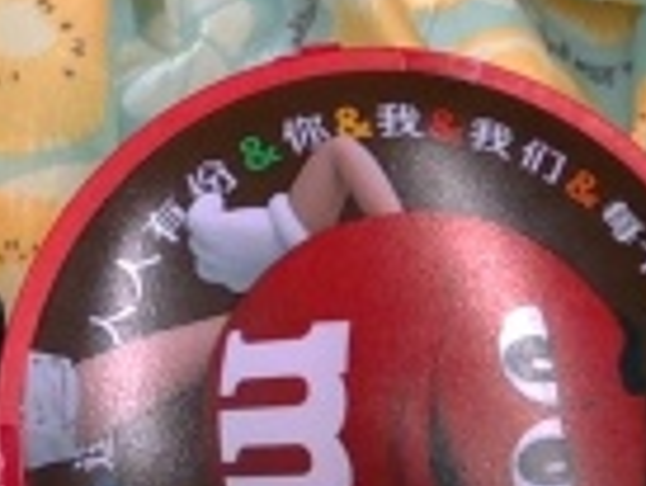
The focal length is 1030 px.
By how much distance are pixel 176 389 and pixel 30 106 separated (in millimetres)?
127

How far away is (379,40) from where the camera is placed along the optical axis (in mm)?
218

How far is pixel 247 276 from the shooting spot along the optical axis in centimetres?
8.2

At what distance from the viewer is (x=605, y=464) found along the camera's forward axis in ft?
0.270

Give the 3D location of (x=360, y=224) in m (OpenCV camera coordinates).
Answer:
(0.003, -0.001, 0.083)

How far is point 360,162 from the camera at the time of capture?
0.083 meters

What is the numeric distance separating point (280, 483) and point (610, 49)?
19.6 centimetres

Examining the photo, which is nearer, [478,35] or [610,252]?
[610,252]

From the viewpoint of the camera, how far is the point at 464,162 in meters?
0.084

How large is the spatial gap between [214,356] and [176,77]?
143mm

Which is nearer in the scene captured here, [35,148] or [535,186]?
[535,186]

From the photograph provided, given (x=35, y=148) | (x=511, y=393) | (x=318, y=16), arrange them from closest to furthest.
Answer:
(x=511, y=393) → (x=35, y=148) → (x=318, y=16)

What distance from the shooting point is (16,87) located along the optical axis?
193mm

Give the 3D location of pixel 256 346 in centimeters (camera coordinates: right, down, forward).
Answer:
(-0.5, 0.8, 8.1)

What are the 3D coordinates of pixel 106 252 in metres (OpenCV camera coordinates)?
(-0.017, 0.001, 0.081)

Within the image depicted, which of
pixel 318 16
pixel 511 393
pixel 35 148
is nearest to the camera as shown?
pixel 511 393

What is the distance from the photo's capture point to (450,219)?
0.083 m

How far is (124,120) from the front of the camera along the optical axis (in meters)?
0.210

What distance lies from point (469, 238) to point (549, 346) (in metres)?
0.011

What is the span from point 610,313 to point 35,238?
136 millimetres

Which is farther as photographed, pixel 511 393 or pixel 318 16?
pixel 318 16

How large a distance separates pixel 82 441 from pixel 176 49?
0.148m

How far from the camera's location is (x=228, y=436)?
80 mm
